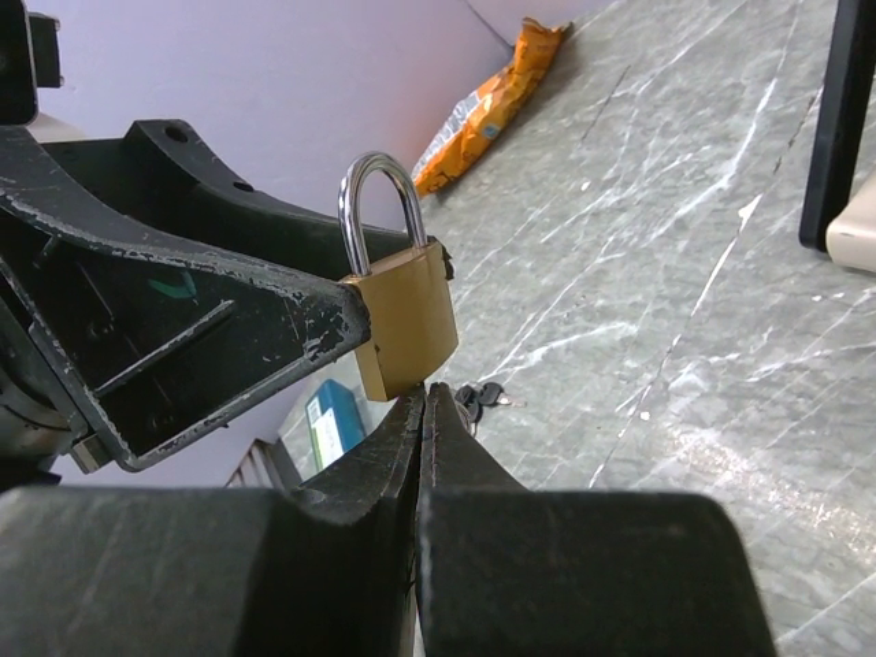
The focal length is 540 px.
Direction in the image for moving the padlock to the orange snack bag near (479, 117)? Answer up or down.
up
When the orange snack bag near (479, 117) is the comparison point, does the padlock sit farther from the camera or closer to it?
closer
